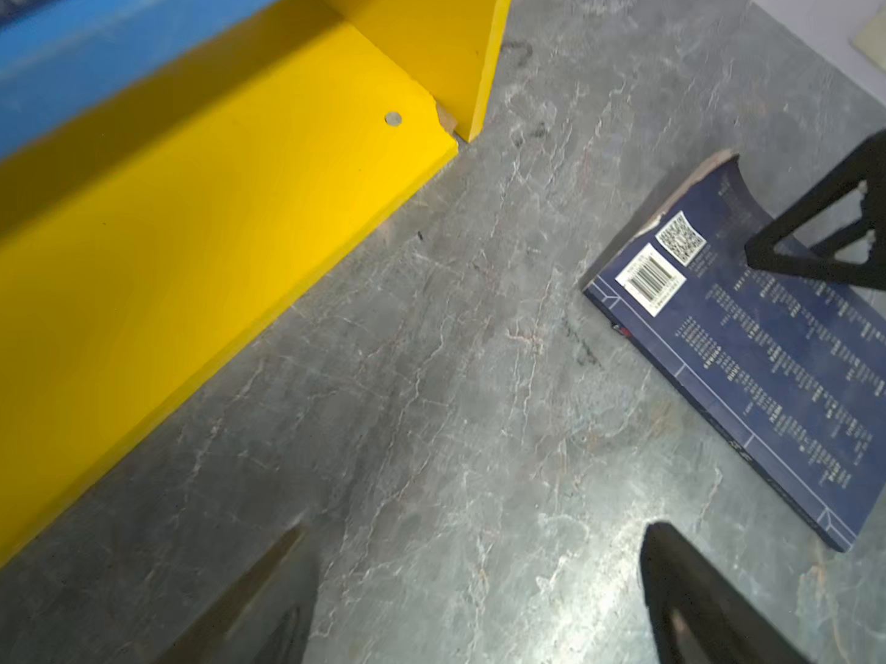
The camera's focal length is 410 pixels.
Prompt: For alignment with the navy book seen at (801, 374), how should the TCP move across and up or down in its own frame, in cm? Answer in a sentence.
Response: The gripper should go 19.4 cm to the right and 4.8 cm down.

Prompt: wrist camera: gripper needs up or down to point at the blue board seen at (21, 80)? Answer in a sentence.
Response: Move the hand up.

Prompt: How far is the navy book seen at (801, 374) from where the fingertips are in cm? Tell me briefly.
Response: My estimate: 24.2 cm.

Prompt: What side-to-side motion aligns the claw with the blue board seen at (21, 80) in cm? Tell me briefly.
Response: Something like 8.1 cm to the left.

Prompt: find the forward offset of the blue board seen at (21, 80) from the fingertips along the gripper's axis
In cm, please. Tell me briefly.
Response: Something like 2.4 cm.

